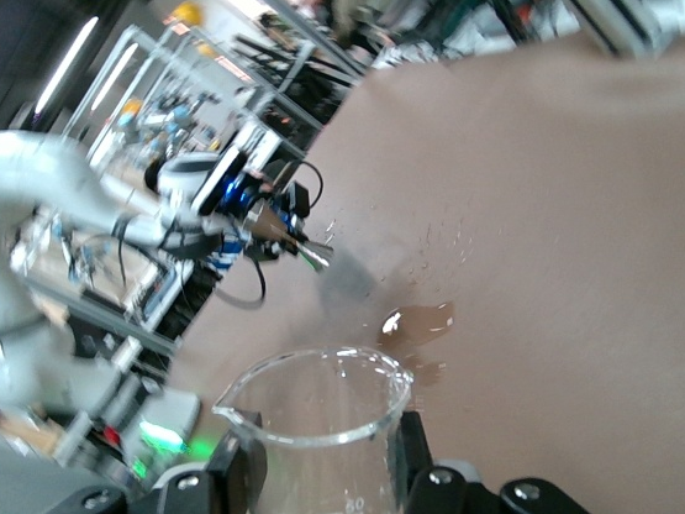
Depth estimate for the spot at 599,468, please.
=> It's about 0.310m away.
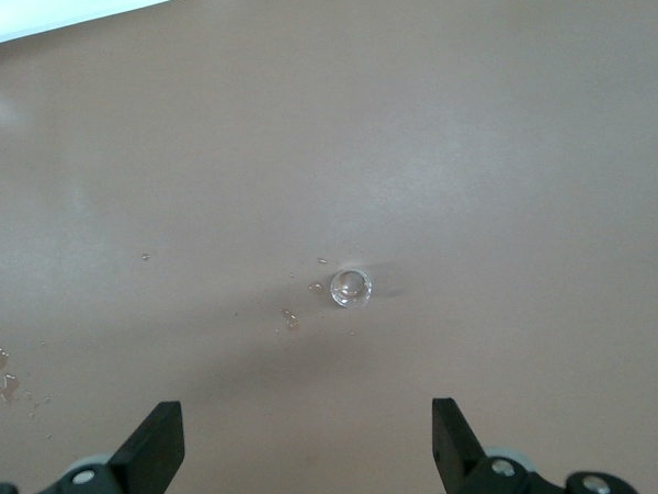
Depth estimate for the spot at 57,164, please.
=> It's about 0.617m away.
